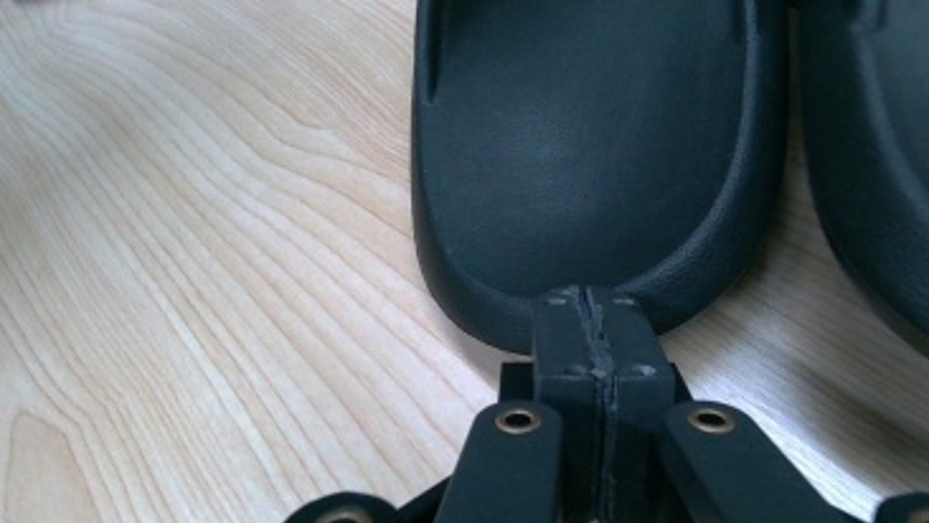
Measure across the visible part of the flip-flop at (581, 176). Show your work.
Actual size ≈ 7.7 cm
Edges: (412, 176), (777, 176)
Apparent size = 777 - 412 = 365 px
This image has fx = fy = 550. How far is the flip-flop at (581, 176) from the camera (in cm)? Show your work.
Distance from the camera = focal length · actual size / apparent size = 550 · 7.7 / 365 = 11.6 cm
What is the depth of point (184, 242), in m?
0.187
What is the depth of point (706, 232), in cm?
9.5
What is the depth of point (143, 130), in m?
0.227
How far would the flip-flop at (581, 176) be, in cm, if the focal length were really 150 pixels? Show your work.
Distance from the camera = focal length · actual size / apparent size = 150 · 7.7 / 365 = 3.2 cm
